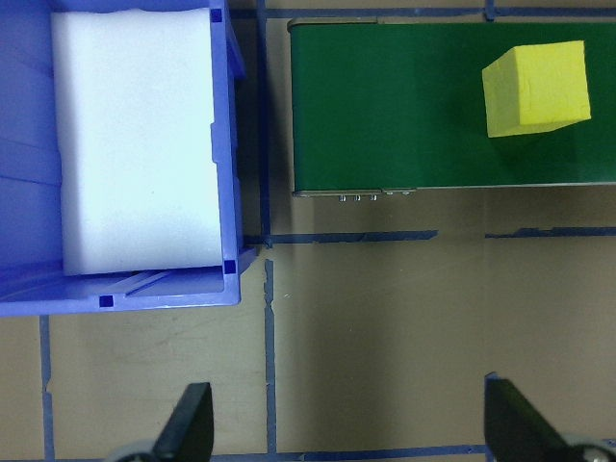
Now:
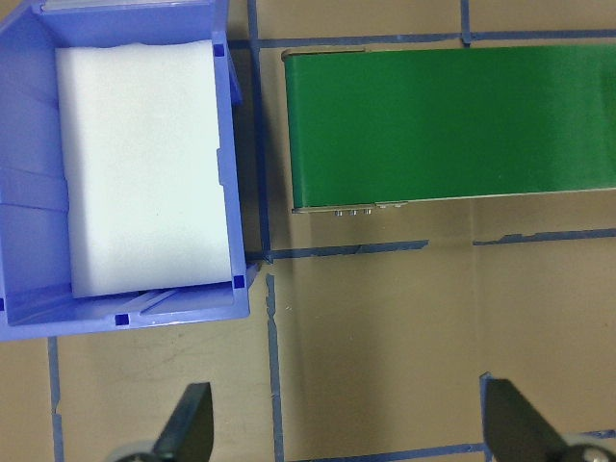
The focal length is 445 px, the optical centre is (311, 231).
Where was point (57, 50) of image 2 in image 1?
[53, 14]
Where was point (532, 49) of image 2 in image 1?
[561, 26]
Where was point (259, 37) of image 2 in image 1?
[266, 6]
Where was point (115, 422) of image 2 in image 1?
[106, 403]
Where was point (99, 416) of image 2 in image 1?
[90, 396]
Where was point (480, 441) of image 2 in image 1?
[482, 442]
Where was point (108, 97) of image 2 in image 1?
[104, 67]
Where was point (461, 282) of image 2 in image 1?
[471, 276]
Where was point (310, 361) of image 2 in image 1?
[307, 351]
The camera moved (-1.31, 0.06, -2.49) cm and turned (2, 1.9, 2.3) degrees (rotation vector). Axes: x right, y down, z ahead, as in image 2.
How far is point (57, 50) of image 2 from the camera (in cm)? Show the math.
Same point in image 1: (53, 14)
Lens distortion: small
Corrected for the turn = (53, 14) rotated by (-2, -1.9, -2.3) degrees = (29, 40)
Shift in x = 29 − 57 = -28 px
Pixels from centre = 29 − 311 = -282 px
Depth = (focal length × move right − pixels from centre × move ahead) ÷ shift = (445 × (-1.31) − (-282) × (-2.49)) ÷ (-28) = (-582.95 − 702.18) ÷ (-28) = -1285.13 ÷ (-28) = 45.9 cm
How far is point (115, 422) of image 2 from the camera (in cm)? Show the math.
Same point in image 1: (106, 403)
Lens distortion: small
Corrected for the turn = (106, 403) rotated by (-2, -1.9, -2.3) degrees = (92, 433)
Shift in x = 92 − 115 = -23 px
Pixels from centre = 92 − 311 = -219 px
Depth = (focal length × move right − pixels from centre × move ahead) ÷ shift = (445 × (-1.31) − (-219) × (-2.49)) ÷ (-23) = (-582.95 − 545.31) ÷ (-23) = -1128.26 ÷ (-23) = 49.1 cm
